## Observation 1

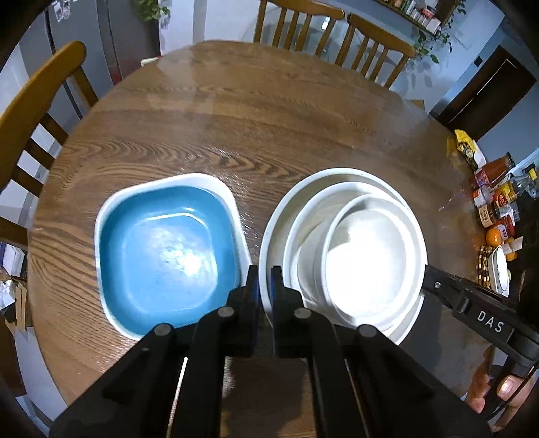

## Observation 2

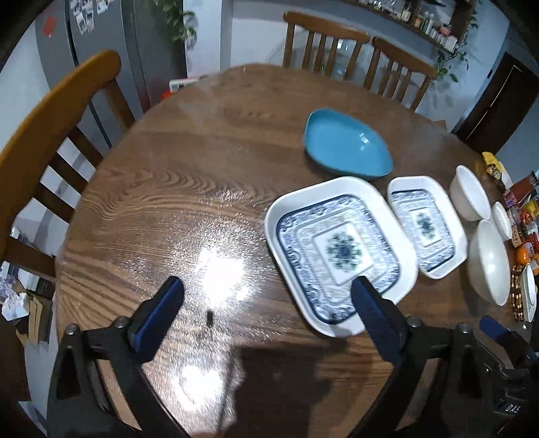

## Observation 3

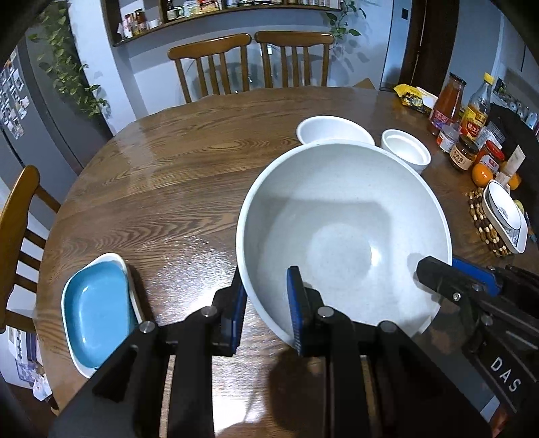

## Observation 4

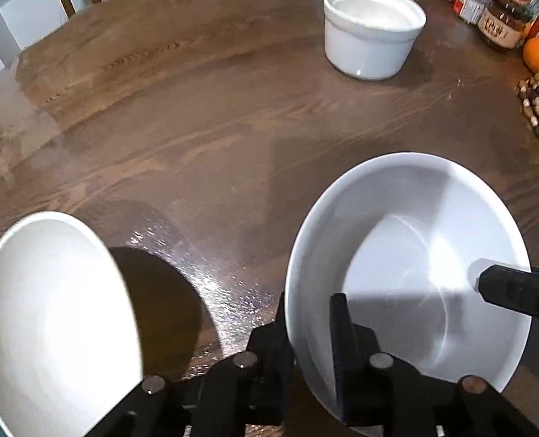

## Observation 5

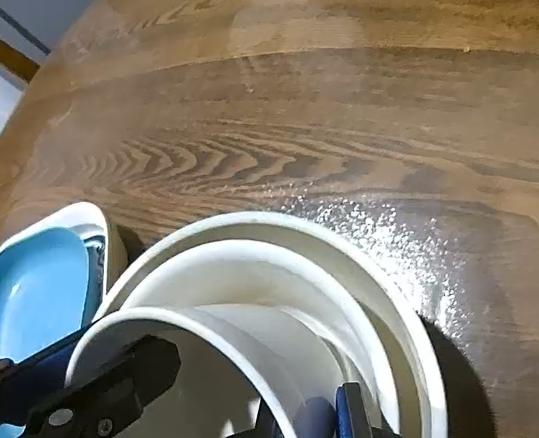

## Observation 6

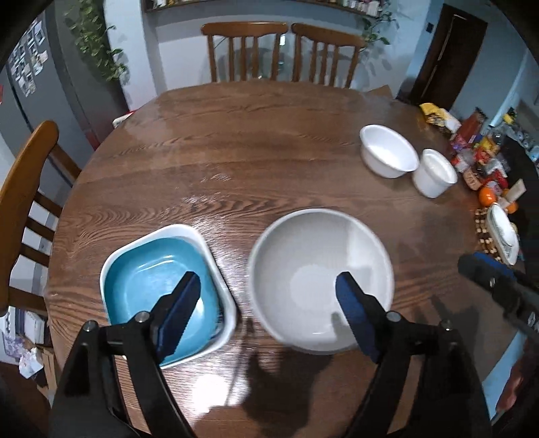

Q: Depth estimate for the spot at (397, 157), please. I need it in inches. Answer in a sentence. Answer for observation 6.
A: The distance from the camera to the spot at (397, 157) is 12.9 in.
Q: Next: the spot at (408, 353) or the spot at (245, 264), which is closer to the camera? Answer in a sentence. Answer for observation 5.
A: Depth-wise, of the spot at (408, 353) and the spot at (245, 264), the nearer is the spot at (408, 353).
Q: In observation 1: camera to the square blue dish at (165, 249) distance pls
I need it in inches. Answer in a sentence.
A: In camera coordinates, the square blue dish at (165, 249) has a depth of 6.9 in.
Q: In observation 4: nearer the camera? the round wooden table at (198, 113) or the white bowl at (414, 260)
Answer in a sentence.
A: The round wooden table at (198, 113) and the white bowl at (414, 260) differ in depth, and the closer of them is the white bowl.
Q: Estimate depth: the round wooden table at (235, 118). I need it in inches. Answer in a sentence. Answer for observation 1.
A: The range from the camera to the round wooden table at (235, 118) is 10.6 in.
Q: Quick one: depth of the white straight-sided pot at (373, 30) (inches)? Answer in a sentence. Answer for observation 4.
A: Seen from the camera, the white straight-sided pot at (373, 30) lies at a depth of 6.9 in.
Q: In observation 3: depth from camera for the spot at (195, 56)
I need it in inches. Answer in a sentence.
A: The spot at (195, 56) appears at a camera distance of 30.0 in.
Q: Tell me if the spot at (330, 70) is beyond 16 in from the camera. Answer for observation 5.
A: No.
